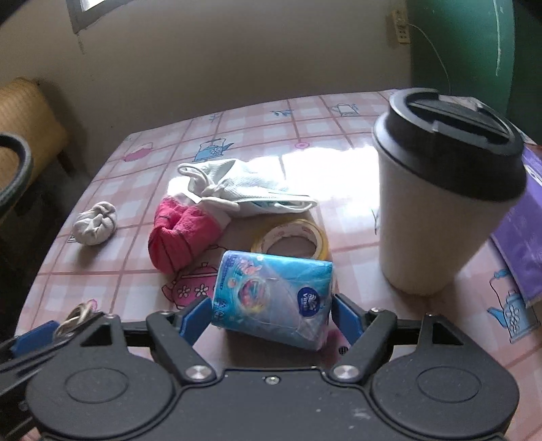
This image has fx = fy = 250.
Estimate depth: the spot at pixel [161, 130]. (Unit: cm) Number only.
45.3
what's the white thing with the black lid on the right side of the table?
a paper cup
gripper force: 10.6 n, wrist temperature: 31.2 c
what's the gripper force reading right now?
10.6 n
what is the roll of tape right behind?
the small blue box
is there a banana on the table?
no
